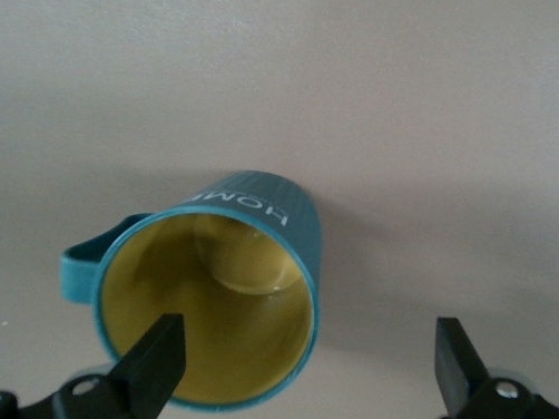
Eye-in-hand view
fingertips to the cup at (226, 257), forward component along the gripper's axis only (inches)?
3.6
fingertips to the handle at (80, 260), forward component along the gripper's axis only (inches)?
0.6
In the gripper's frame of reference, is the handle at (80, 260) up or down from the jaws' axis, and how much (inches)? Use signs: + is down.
-0.8
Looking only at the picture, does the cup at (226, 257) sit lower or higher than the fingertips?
higher
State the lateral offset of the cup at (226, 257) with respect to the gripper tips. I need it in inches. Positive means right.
-2.2
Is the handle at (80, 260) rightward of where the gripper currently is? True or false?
false
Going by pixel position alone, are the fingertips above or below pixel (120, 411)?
above
